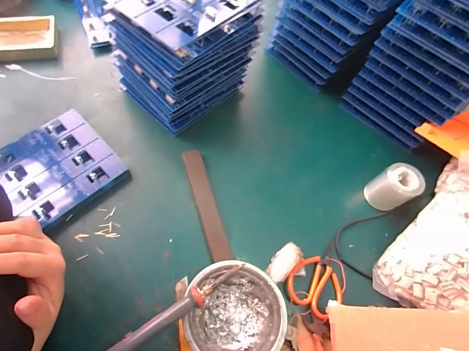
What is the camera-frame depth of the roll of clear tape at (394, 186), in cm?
44.3
